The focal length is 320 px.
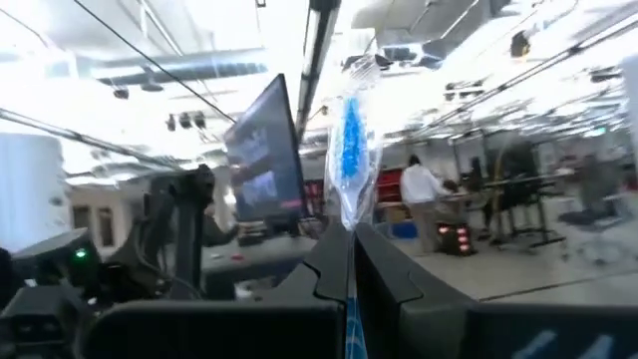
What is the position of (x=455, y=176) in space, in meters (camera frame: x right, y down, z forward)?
(2.178, -0.067, 5.164)

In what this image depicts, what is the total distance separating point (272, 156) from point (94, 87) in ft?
11.07

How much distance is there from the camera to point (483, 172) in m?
4.84

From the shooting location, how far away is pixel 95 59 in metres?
3.16

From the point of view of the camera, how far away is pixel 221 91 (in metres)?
4.11

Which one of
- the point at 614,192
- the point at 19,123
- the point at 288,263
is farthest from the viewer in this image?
the point at 614,192

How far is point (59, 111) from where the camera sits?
11.297 feet

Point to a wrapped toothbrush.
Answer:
(351, 150)

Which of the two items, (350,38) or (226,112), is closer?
(350,38)

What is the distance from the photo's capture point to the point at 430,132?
17.666 ft

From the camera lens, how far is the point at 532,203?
14.223 ft

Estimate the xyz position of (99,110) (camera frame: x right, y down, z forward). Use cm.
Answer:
(-259.0, -82.4, 377.3)

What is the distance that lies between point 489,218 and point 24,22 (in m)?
5.72

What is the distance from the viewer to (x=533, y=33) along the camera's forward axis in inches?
150.04

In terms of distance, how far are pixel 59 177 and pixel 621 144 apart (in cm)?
645.2

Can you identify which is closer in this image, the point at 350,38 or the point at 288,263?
the point at 288,263

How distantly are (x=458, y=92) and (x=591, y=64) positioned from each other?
5.192ft

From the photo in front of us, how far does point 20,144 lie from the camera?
3162 millimetres
